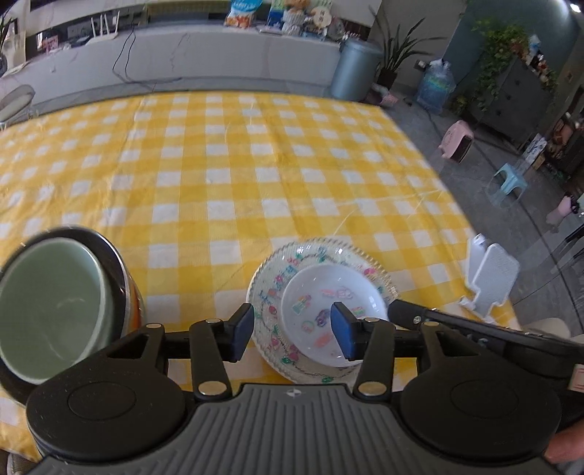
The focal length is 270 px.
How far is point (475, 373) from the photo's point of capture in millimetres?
57

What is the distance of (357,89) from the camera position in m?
1.364

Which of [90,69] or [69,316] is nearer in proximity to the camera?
[69,316]

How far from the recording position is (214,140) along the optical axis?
0.352 meters

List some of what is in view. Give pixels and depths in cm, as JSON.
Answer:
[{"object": "small white sticker plate", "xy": [329, 292], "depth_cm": 23.8}, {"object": "yellow checked tablecloth", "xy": [237, 164], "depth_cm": 33.3}]

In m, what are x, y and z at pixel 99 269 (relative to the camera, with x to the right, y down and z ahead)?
(-0.109, 0.014, 0.126)

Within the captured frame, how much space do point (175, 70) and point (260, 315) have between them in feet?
5.113

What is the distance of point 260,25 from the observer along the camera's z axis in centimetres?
124.0

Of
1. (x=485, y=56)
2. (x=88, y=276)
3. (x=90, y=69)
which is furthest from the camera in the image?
(x=485, y=56)

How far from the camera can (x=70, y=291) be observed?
13.9 centimetres

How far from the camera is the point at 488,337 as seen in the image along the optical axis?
11.0 cm

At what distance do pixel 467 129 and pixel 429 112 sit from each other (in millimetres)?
684

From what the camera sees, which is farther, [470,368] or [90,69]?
[90,69]

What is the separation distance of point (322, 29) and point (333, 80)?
1.182ft

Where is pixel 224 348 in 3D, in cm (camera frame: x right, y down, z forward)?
(-2.7, 4.1, 9.9)

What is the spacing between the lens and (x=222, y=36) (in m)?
1.115

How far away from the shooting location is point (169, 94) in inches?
16.20

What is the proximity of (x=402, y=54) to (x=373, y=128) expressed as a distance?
154.6 cm
